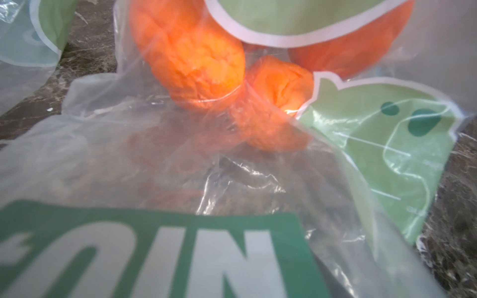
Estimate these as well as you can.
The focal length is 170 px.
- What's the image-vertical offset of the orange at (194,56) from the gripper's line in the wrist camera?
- 89 millimetres up
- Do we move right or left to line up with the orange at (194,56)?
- left
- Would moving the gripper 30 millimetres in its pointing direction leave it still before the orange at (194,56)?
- yes
